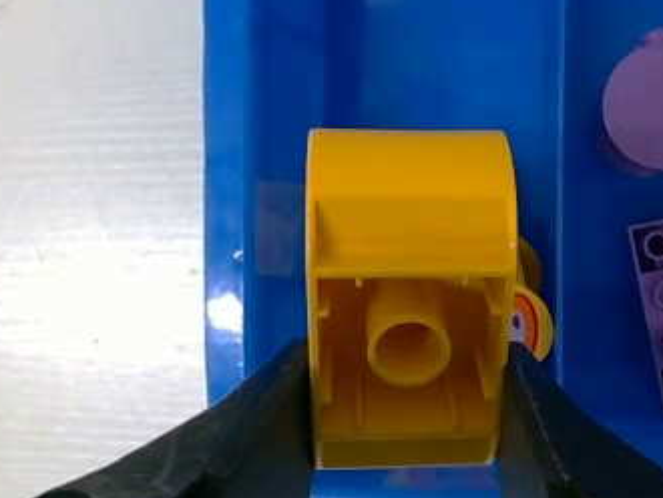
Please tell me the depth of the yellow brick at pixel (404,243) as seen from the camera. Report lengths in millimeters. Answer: approx. 120 mm
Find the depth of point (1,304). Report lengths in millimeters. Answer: approx. 309 mm
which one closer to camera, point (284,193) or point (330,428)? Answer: point (330,428)
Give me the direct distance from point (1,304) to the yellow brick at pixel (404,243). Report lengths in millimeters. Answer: approx. 231 mm
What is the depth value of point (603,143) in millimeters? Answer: approx. 248 mm
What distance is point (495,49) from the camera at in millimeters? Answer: approx. 271 mm
